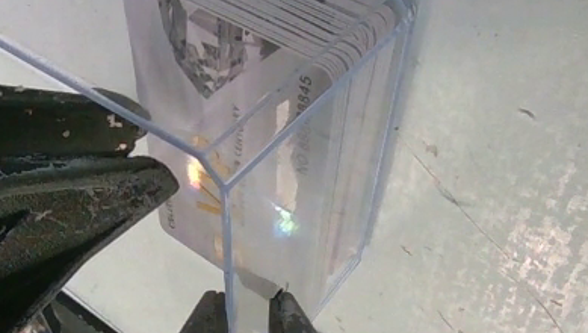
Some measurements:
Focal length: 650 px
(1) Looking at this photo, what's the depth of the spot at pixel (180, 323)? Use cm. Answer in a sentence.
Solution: In this image, the depth of the spot at pixel (180, 323) is roughly 32.7 cm.
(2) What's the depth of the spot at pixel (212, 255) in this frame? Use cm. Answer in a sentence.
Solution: The spot at pixel (212, 255) is at a depth of 18.7 cm.
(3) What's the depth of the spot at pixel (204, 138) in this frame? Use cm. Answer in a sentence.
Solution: The z-distance from the camera to the spot at pixel (204, 138) is 15.3 cm.
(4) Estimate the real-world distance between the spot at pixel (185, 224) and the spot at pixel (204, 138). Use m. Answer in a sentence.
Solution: distance from the spot at pixel (185, 224) to the spot at pixel (204, 138) is roughly 0.042 m
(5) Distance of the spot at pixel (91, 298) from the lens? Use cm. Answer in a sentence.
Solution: From the viewpoint of this photo, the spot at pixel (91, 298) is 40.0 cm away.
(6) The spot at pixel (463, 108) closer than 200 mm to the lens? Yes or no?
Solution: yes
